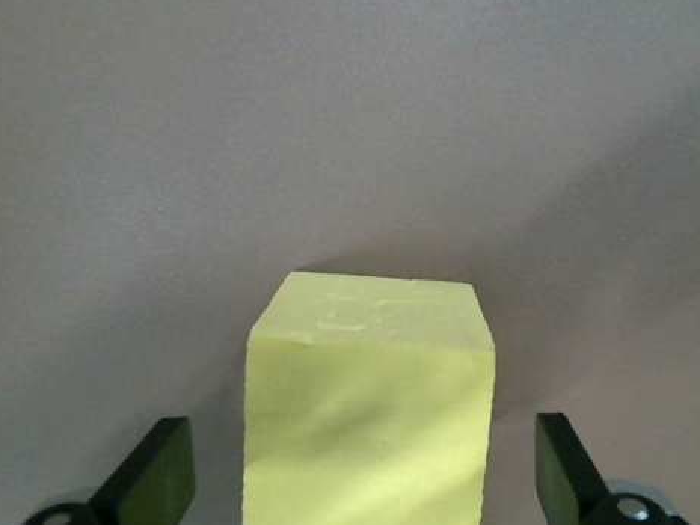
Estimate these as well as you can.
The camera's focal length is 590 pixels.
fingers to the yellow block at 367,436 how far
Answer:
0.020 m
